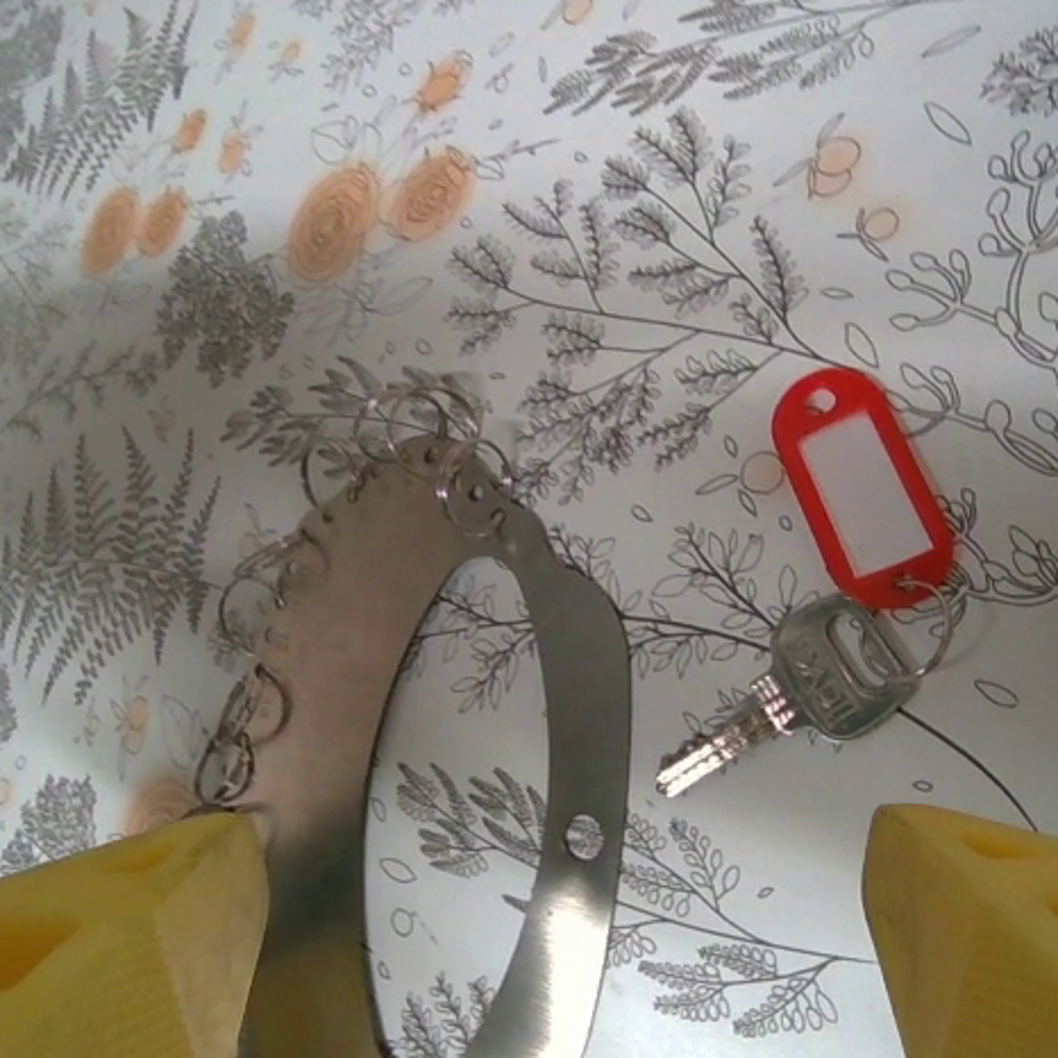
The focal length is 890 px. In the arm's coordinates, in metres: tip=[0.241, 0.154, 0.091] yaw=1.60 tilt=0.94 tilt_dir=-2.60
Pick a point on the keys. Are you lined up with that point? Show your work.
Keys: pixel (820, 684)
Where the gripper would land if lowered vertically: (815, 833)
Gap right in the picture ≈ 0.005 m
Gap up in the picture ≈ 0.026 m
Picture right, in the arm's axes = (cos(yaw), sin(yaw)) = (cos(1.60), sin(1.60)) = (-0.029, 1.000)
Picture up, in the arm's axes = (-sin(yaw), cos(yaw)) = (-1.000, -0.029)
Move = gap right × picture right + gap up × picture up = 0.005 × (-0.029, 1.000) + 0.026 × (-1.000, -0.029) = (-0.026, 0.004) m
New position = tip + move = (0.241, 0.154) + (-0.026, 0.004) = (0.215, 0.158) m
Distance to move = √((-0.026)² + 0.004²) = 0.026 m
Lined up (within 0.02 m)? 0.026 ≥ 0.02, so no
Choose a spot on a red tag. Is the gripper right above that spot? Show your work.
Red tag: pixel (863, 475)
Where the gripper would land if lowered vertically: (815, 833)
Gap right in the picture ≈ 0.018 m
Gap up in the picture ≈ 0.063 m
Picture right, in the arm's axes = (cos(yaw), sin(yaw)) = (cos(1.60), sin(1.60)) = (-0.029, 1.000)
Picture up, in the arm's axes = (-sin(yaw), cos(yaw)) = (-1.000, -0.029)
Move = gap right × picture right + gap up × picture up = 0.018 × (-0.029, 1.000) + 0.063 × (-1.000, -0.029) = (-0.064, 0.016) m
New position = tip + move = (0.241, 0.154) + (-0.064, 0.016) = (0.177, 0.170) m
Distance to move = √((-0.064)² + 0.016²) = 0.066 m
Lined up (within 0.02 m)? 0.066 ≥ 0.02, so no
